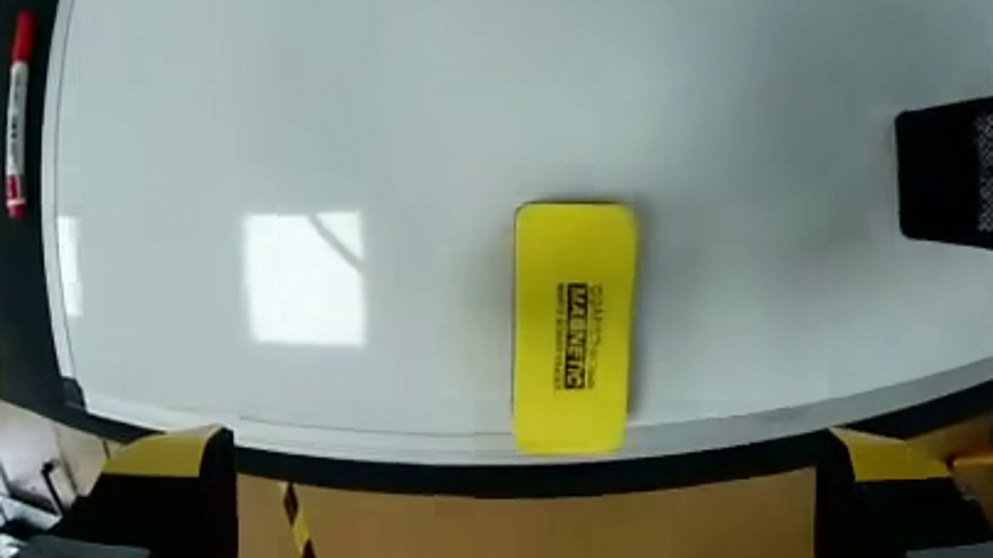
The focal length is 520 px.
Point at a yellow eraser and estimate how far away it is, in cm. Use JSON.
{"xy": [576, 251], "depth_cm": 20.6}
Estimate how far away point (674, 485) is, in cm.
24.4
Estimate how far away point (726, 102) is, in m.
0.23
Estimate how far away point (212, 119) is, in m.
0.23
